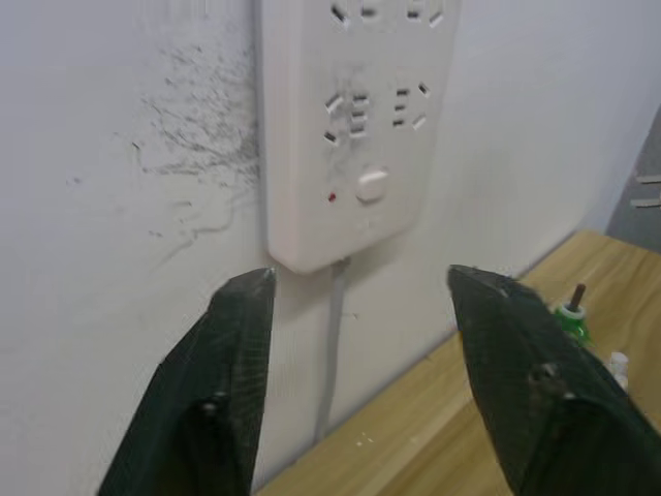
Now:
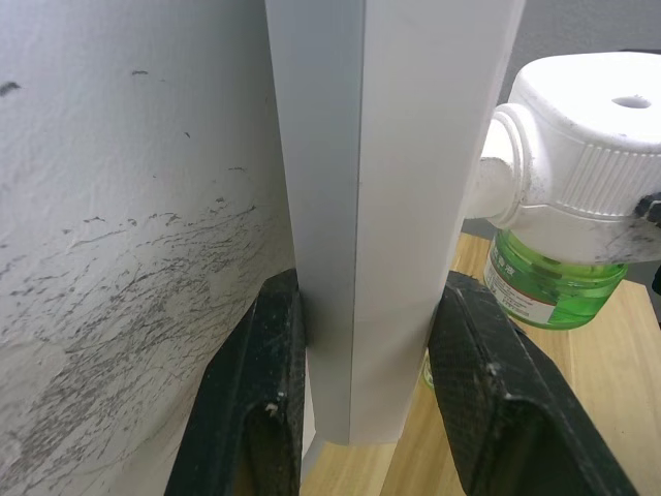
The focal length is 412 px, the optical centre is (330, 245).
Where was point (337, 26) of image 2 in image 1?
out of view
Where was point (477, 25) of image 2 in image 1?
out of view
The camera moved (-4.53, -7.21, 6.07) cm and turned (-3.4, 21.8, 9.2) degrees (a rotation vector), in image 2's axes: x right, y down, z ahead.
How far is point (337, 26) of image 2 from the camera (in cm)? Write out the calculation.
Match in image 1: out of view, so can't triangulate
Depth by eye ≈ 5.0 cm
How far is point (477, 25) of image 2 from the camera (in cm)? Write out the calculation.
Match in image 1: out of view, so can't triangulate
Depth by eye ≈ 5.0 cm
